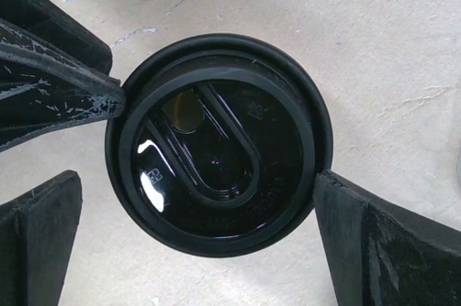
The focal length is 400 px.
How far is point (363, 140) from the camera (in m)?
0.240
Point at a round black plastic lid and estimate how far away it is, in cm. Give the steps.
Location: (219, 139)
Endpoints: (174, 248), (262, 42)
Span in pixels = √((262 - 174)² + (248 - 42)²) = 224 px
Physical span ≈ 8.3 cm
Depth = focal length · physical span / span in pixels = 400 · 8.3 / 224 = 14.8 cm
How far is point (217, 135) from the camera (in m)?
0.143
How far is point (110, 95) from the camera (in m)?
0.136
